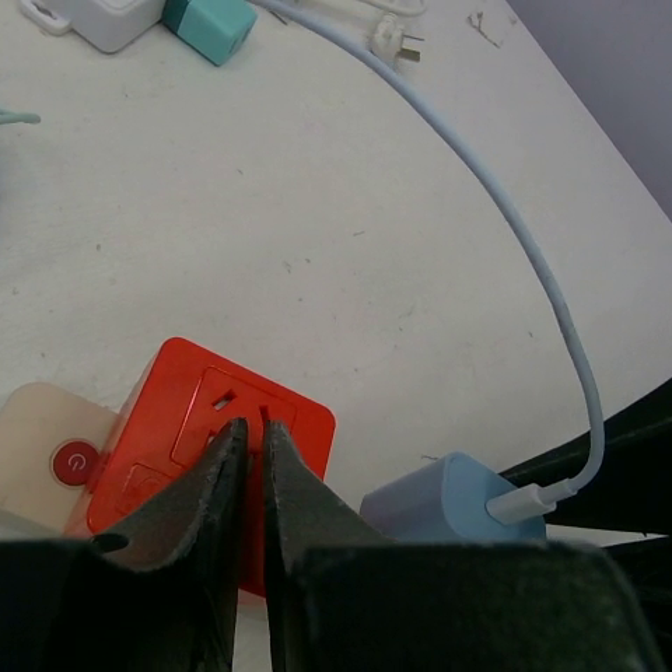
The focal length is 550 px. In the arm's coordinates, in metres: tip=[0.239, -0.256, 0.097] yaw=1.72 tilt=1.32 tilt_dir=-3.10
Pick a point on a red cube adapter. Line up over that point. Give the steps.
Red cube adapter: at (205, 385)
Where the gripper would land: (247, 437)
Gap right in the image ≈ -0.013 m
Gap up in the image ≈ 0.013 m
Image right, in the arm's axes = (cos(yaw), sin(yaw)) = (cos(1.72), sin(1.72)) = (-0.149, 0.989)
Image up, in the arm's axes = (-sin(yaw), cos(yaw)) = (-0.989, -0.149)
Move = gap right × image right + gap up × image up = -0.013 × (-0.149, 0.989) + 0.013 × (-0.989, -0.149) = (-0.011, -0.015) m
Target = tip + move = (0.239, -0.256) + (-0.011, -0.015) = (0.228, -0.271) m
Distance to move = √((-0.011)² + (-0.015)²) = 0.019 m
Lined up before the move (within 0.02 m)? 0.019 < 0.02, so yes
